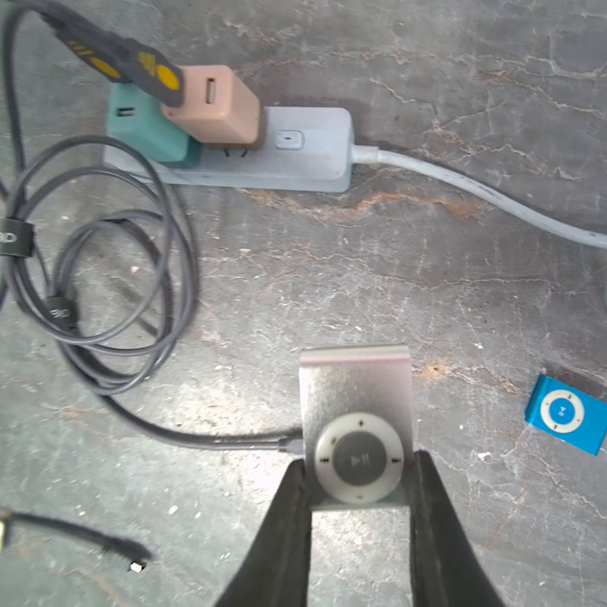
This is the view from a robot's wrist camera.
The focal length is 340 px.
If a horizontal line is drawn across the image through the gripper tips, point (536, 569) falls below it.
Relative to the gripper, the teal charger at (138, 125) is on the left.
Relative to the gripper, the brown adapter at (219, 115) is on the left.
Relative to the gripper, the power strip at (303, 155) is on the left.
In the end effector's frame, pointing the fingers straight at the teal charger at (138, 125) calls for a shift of 0.119 m left and 0.082 m up.
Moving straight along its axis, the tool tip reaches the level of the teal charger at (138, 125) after 0.142 m.
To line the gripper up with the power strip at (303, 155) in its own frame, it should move 0.033 m left and 0.065 m up.
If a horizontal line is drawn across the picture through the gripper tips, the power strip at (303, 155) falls above it.
